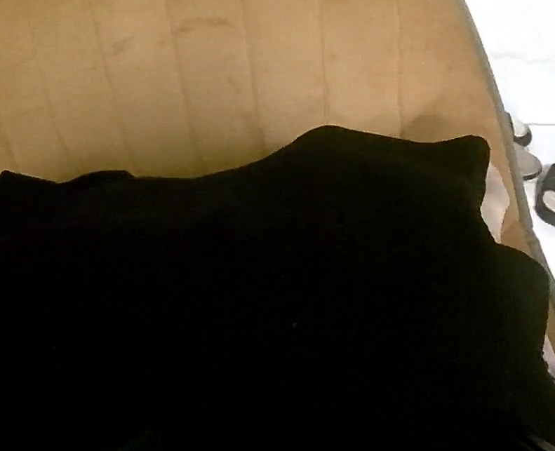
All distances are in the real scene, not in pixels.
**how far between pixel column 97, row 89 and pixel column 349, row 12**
16.8 centimetres

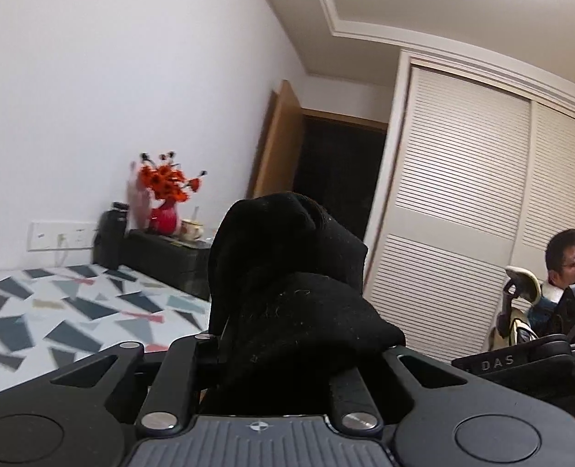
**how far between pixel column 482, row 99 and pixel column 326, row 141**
119.5 centimetres

